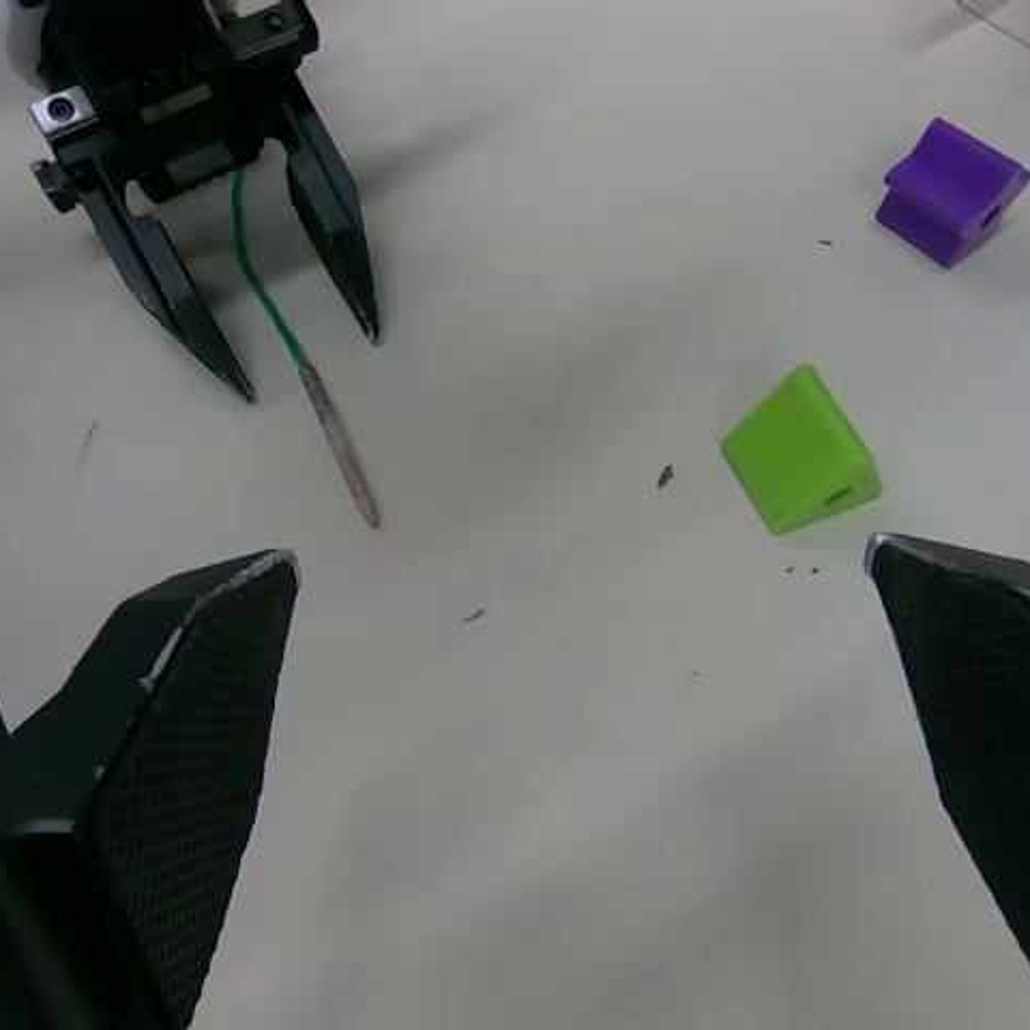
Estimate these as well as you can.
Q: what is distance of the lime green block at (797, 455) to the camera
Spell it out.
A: Eight inches
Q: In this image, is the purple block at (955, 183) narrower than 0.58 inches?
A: Nope
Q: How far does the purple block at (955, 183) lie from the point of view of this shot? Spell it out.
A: Ten inches
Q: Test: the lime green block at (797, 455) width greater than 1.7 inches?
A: Nope
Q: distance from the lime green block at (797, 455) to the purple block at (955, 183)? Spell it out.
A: Four inches
